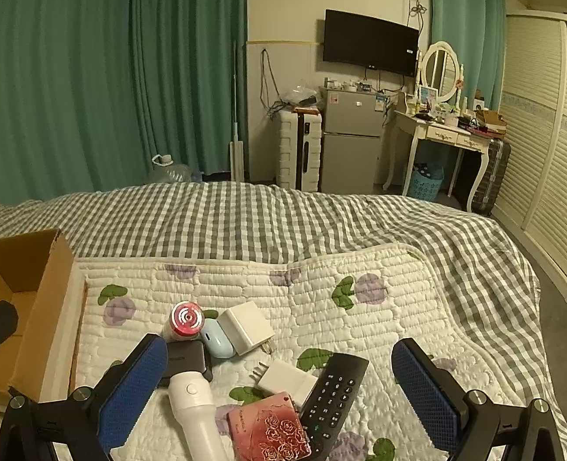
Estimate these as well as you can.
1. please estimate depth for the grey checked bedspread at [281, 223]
445 millimeters.
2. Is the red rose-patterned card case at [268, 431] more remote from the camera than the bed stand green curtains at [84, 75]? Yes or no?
no
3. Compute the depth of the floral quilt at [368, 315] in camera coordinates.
302 millimeters, roughly.
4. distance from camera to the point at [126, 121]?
It's 1695 millimeters away.
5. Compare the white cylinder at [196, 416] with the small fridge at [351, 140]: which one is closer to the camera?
The white cylinder is the nearer one.
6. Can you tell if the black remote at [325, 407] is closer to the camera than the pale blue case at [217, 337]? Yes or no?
yes
